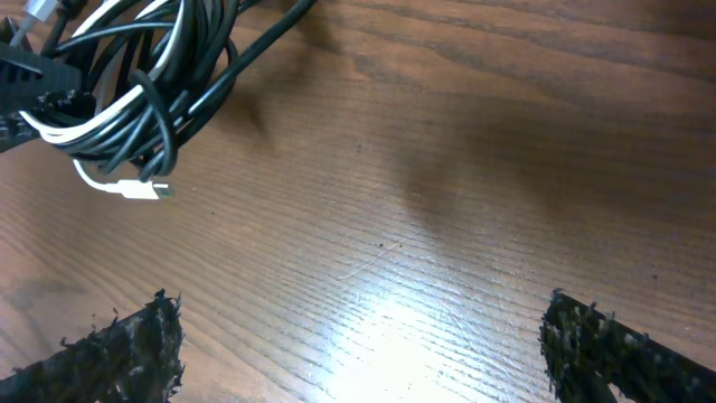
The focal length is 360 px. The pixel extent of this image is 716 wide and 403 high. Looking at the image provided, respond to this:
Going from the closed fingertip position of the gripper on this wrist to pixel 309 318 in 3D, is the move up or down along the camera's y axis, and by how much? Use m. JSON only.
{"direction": "down", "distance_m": 0.030}

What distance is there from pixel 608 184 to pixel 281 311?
0.565 feet

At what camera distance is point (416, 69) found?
0.597 ft

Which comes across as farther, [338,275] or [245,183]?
[245,183]

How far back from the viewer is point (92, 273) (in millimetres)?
272

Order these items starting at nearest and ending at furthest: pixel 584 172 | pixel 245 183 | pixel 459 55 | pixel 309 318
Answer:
pixel 584 172
pixel 459 55
pixel 309 318
pixel 245 183

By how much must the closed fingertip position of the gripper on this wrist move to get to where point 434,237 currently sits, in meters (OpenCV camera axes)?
(0.039, -0.016, 0.080)

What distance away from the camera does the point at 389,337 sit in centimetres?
18.1

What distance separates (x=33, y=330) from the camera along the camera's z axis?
0.977 feet

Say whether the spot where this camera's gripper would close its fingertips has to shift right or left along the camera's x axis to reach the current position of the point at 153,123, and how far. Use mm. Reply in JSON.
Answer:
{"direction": "left", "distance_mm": 85}

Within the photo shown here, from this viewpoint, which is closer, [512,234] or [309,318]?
[512,234]

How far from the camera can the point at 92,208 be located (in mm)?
275

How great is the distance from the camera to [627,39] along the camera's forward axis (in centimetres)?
14.8

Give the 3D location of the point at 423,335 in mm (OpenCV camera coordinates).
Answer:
(33, 66, 175)

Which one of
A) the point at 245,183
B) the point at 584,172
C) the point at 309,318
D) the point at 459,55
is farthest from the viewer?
the point at 245,183

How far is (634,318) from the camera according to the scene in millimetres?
143

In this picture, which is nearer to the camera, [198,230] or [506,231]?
[506,231]

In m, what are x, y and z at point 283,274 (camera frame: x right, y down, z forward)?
(-0.040, 0.043, 0.207)

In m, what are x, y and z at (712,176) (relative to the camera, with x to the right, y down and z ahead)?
(0.135, -0.009, 0.136)

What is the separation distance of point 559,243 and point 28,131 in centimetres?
25.3

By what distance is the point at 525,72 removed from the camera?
16.2 centimetres

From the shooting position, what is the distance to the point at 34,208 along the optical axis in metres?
0.304

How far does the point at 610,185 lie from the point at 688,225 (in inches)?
1.17

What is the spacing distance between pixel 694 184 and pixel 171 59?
0.702ft

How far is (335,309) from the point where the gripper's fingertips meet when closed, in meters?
0.102

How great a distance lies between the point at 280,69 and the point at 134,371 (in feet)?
0.579

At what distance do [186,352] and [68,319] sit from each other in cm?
12.4
